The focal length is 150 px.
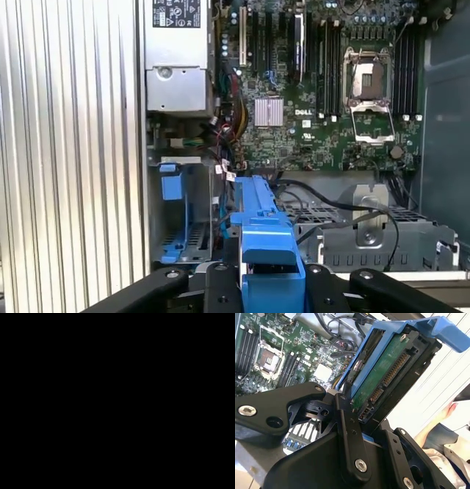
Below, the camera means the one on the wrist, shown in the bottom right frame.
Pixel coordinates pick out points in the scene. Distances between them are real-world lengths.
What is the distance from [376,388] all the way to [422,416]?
580 millimetres

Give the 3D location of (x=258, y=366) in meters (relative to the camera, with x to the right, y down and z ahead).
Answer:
(-0.291, -0.104, 0.449)

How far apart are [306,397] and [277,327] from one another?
0.411m

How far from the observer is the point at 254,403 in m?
0.069

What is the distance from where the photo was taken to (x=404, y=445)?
112 millimetres

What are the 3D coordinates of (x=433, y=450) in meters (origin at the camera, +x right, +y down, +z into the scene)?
(0.553, 0.335, 0.973)

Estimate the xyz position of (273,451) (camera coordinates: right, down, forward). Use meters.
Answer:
(-0.035, 0.023, 0.064)

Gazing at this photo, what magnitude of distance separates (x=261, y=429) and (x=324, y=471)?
0.105 feet

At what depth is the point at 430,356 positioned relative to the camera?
0.092 metres

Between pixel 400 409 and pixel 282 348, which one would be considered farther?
pixel 400 409

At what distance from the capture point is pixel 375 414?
0.372 ft

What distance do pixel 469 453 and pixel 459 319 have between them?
1.098 m

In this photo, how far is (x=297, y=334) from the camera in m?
0.412

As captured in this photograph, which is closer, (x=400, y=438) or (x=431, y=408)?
(x=400, y=438)

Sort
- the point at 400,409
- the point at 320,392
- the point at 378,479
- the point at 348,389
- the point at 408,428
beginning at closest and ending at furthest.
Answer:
the point at 378,479 < the point at 320,392 < the point at 348,389 < the point at 400,409 < the point at 408,428

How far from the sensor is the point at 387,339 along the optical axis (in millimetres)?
115

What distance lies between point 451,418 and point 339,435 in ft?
2.672

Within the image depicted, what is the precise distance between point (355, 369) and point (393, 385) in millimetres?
71

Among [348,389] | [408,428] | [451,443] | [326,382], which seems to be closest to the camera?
[348,389]

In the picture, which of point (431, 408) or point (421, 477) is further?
point (431, 408)

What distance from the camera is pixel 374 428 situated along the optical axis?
0.388ft

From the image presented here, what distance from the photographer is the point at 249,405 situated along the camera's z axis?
0.220ft

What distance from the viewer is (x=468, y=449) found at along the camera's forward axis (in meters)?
1.104
